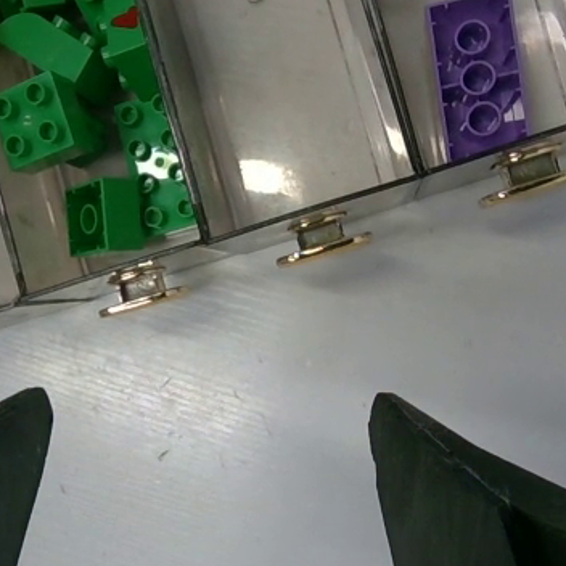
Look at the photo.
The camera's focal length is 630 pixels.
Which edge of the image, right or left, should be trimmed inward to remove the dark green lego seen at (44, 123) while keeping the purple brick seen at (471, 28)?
Left
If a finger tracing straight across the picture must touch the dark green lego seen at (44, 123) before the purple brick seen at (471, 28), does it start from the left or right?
Left
